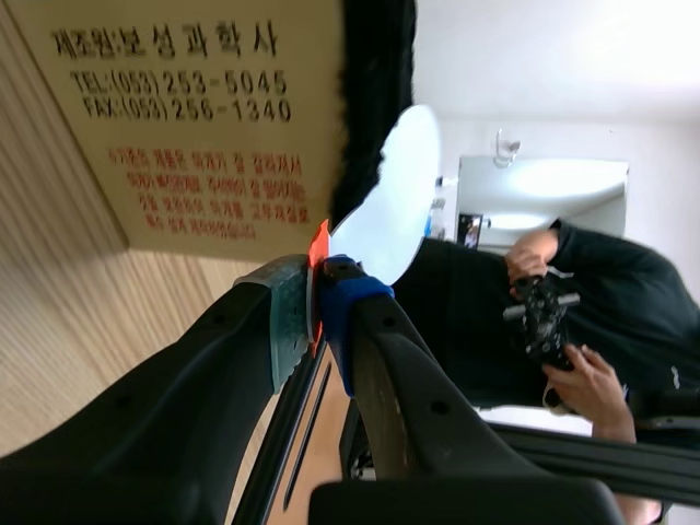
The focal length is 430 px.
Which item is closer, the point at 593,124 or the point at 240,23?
the point at 240,23

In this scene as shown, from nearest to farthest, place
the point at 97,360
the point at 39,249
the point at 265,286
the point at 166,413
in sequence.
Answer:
1. the point at 166,413
2. the point at 265,286
3. the point at 39,249
4. the point at 97,360

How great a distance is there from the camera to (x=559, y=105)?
82.93 inches

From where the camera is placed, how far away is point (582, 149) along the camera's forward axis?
2.256m

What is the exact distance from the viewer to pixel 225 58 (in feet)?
0.378

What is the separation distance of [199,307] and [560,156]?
8.013 ft

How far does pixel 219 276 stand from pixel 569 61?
1940mm

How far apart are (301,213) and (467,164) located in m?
2.518

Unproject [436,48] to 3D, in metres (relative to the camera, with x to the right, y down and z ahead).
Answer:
(0.337, -0.890, 1.787)

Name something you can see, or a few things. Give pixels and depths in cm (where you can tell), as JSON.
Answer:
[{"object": "white disc paddle", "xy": [388, 186]}, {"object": "tan box", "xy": [187, 121], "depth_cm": 13.1}]

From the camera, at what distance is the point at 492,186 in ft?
8.373

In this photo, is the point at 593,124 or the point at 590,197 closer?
the point at 593,124

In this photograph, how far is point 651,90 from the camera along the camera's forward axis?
1.839m

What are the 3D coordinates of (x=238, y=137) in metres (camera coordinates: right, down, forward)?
(-0.036, -0.037, 0.129)

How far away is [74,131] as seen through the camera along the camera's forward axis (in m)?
0.145

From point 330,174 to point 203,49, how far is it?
48 millimetres

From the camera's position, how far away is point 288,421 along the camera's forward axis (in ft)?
1.295

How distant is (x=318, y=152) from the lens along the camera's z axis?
4.89 inches
